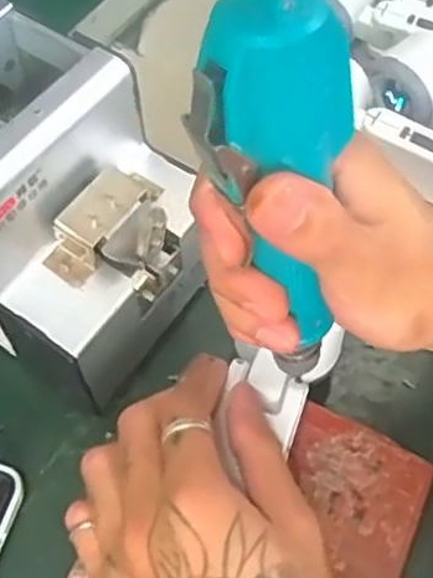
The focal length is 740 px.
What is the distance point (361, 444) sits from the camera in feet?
1.237

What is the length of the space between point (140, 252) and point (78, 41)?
4.57 inches

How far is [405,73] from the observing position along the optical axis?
47.6 centimetres

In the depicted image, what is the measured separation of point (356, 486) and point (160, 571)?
114mm

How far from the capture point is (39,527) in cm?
40.2

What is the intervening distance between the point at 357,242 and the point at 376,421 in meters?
0.198

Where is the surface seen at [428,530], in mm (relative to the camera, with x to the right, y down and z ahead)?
(106, 118, 396)

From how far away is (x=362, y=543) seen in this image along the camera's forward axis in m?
0.357

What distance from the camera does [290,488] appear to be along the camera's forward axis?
0.324m

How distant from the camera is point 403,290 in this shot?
26.6 cm

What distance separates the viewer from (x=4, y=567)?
390 mm

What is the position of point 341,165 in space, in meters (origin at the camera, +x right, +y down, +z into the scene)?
(0.045, -0.045, 0.265)

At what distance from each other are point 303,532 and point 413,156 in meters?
0.247

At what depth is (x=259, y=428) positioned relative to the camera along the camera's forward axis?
0.342 meters

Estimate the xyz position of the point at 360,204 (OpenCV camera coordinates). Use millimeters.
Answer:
(52, -31, 266)

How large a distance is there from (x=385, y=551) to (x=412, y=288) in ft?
0.475

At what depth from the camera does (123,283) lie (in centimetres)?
38.1
